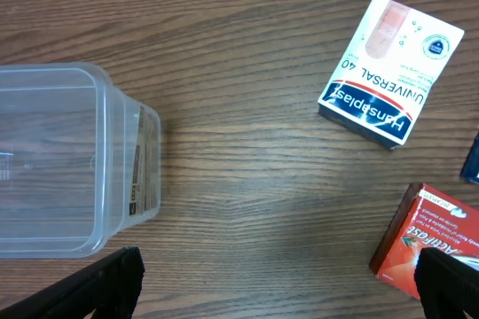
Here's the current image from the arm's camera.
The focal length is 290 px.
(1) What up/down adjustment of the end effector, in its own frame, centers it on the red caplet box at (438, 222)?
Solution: down 0.072 m
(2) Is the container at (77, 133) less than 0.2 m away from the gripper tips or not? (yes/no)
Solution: no
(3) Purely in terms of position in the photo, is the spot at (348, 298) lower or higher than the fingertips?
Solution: lower
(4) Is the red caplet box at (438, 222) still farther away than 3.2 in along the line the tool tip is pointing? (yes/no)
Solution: yes
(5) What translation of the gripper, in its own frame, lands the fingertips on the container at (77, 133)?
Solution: left 0.210 m, then down 0.030 m, then forward 0.211 m
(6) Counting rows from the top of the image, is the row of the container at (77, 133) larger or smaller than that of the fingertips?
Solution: smaller
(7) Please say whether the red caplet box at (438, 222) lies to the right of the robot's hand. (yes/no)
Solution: yes
